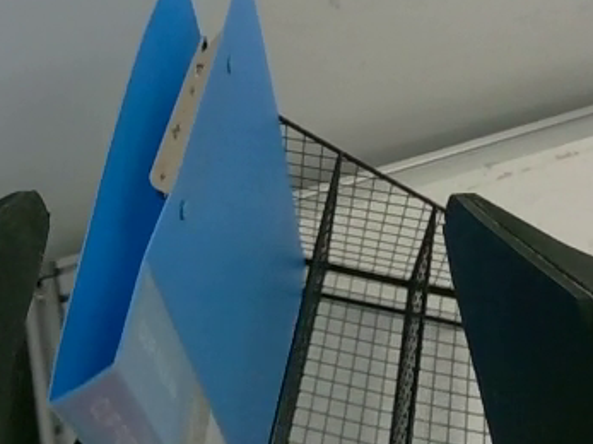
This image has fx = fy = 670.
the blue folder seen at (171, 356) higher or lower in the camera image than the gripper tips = Lower.
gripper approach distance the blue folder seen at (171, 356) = 1.1 centimetres.
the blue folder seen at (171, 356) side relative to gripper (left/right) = Left.
